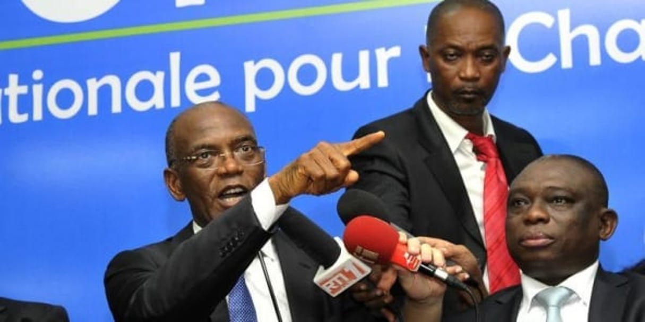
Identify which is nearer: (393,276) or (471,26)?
(393,276)

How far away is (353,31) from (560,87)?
75cm

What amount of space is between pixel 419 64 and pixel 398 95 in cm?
13

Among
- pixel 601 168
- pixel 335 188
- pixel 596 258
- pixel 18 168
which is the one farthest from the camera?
pixel 18 168

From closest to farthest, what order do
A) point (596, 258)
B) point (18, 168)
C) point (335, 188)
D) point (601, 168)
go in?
point (335, 188), point (596, 258), point (601, 168), point (18, 168)

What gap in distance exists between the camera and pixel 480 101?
129 inches

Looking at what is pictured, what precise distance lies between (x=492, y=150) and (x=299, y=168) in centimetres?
110

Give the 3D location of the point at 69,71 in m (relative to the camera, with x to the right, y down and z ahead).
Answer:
(-0.95, -0.34, 4.35)

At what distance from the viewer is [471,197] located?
3.22 metres

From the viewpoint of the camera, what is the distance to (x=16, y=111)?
4.43 metres

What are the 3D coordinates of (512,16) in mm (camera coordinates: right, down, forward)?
(639, -487, 3887)

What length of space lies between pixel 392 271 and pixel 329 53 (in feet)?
5.14

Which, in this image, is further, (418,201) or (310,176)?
(418,201)

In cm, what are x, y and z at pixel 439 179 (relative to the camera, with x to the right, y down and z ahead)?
(32, 5, 317)

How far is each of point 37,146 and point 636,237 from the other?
87.9 inches

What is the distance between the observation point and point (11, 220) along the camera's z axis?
14.3ft

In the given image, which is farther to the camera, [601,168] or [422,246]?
[601,168]

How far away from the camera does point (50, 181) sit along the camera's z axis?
4363 mm

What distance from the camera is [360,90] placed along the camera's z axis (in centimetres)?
401

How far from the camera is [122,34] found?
14.2 feet

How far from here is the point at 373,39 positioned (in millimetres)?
4023

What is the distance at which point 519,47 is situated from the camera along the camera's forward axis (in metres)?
3.87

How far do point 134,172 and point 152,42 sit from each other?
1.60ft
